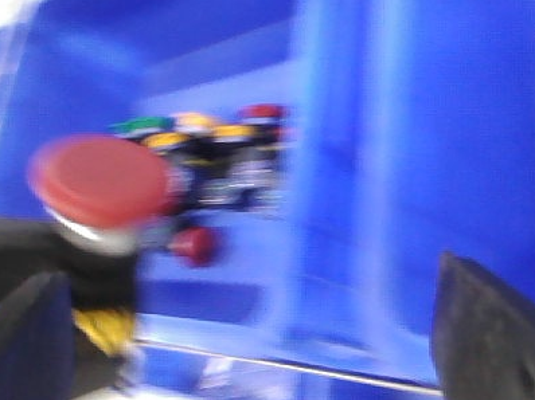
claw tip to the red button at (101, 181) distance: 7.4 centimeters
